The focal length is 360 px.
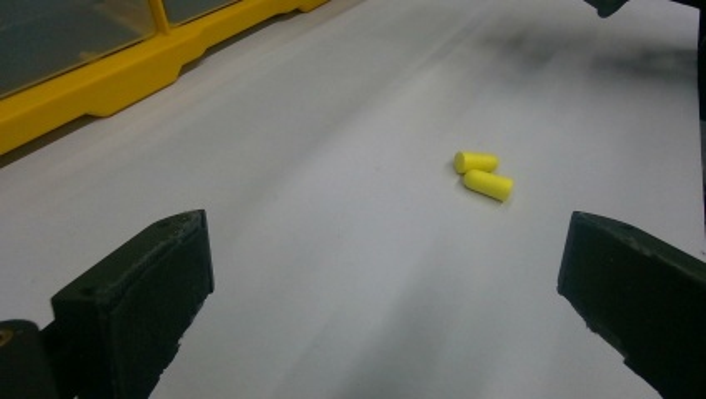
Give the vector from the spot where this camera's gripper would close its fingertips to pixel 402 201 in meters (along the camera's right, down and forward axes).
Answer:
(0.016, -0.006, 0.079)

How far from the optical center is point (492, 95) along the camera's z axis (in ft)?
0.872

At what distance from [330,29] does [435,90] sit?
111 mm

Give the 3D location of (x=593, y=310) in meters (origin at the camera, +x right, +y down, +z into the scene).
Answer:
(0.054, 0.025, 0.080)

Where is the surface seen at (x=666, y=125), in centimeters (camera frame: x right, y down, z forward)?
(23.3, -5.5, 26.6)

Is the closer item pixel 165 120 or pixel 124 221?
pixel 124 221

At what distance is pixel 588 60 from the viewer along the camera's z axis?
0.316m

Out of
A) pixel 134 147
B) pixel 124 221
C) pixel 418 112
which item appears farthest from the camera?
pixel 418 112

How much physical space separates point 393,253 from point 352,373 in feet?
0.187

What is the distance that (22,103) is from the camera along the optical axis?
0.574ft

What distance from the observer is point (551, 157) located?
0.228 metres

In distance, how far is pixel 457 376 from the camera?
0.139 m

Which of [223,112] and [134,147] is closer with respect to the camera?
[134,147]

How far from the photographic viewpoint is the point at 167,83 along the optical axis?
0.231m

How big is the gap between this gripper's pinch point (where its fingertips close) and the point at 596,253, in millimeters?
56

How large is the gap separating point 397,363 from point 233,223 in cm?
9.7

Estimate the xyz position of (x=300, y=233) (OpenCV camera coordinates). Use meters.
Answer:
(-0.025, 0.016, 0.173)

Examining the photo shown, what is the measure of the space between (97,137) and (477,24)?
1.060 feet

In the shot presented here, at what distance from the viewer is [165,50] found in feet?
0.721

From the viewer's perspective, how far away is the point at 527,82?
11.16 inches

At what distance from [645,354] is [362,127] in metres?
0.183

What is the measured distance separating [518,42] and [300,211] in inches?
10.72

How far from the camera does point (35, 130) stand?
7.10 inches

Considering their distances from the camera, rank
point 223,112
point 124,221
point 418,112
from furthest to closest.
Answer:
point 418,112
point 223,112
point 124,221

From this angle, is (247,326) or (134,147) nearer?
(247,326)

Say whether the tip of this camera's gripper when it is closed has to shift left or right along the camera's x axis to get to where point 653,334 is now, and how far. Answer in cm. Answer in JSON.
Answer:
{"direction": "right", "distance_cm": 4.7}

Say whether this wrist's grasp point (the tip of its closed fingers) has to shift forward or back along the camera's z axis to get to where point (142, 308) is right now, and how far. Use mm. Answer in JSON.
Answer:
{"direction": "back", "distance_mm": 52}
